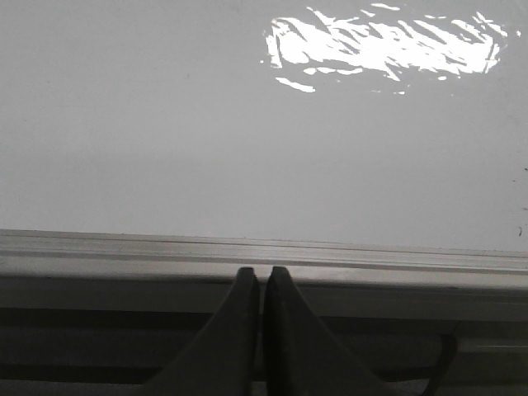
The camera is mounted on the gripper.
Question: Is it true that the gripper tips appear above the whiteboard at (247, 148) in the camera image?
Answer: no

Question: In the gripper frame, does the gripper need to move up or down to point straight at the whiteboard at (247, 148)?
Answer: up

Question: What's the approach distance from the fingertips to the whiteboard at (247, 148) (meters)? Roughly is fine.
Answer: 0.08 m

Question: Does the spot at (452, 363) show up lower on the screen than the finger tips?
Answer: yes

